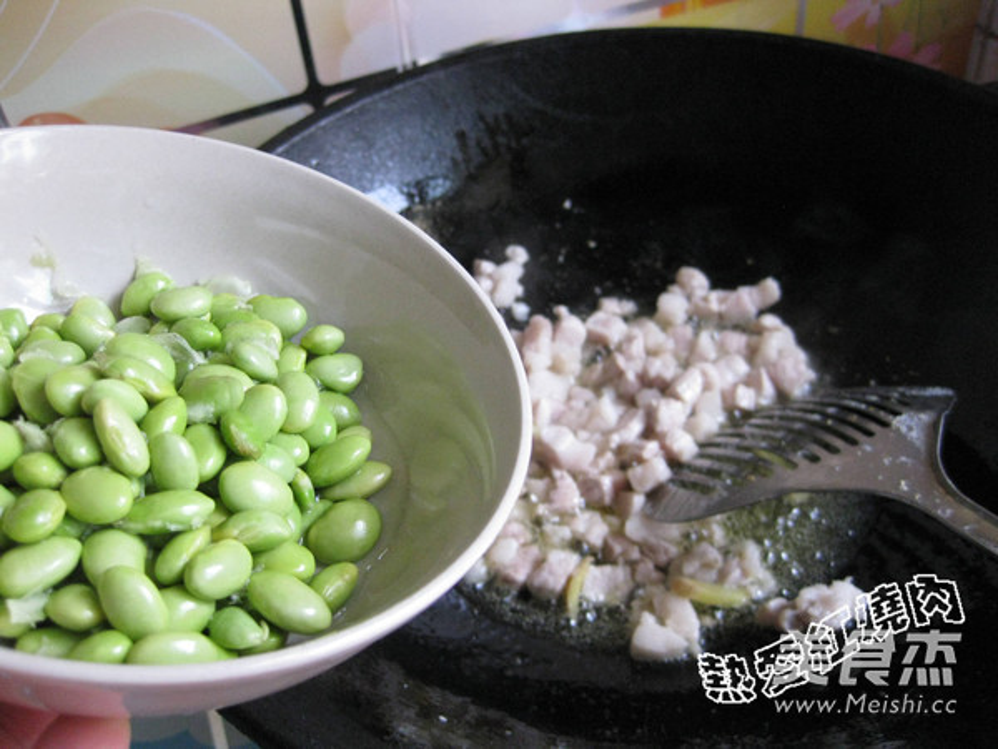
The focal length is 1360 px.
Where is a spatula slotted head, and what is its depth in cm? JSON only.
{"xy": [805, 448], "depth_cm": 37.1}
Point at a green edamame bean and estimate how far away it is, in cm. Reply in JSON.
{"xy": [175, 649], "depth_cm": 25.6}
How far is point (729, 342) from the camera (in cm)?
41.4
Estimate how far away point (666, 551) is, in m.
0.36
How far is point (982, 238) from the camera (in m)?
0.40
